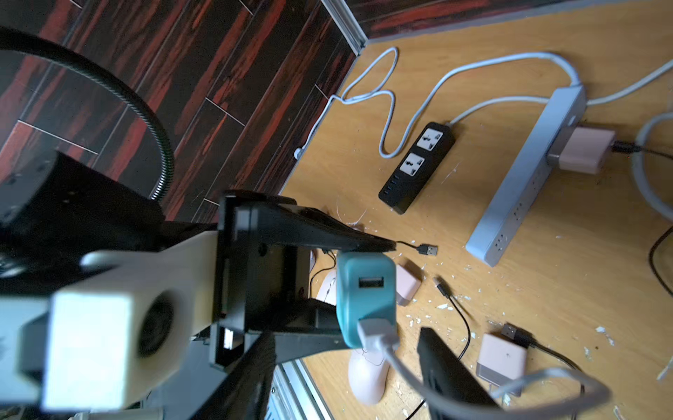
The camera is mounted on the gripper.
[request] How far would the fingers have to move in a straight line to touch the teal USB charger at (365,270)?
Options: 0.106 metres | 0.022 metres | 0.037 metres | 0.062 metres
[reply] 0.037 metres
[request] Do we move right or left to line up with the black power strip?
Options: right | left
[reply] right
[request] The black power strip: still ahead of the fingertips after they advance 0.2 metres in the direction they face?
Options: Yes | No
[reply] Yes
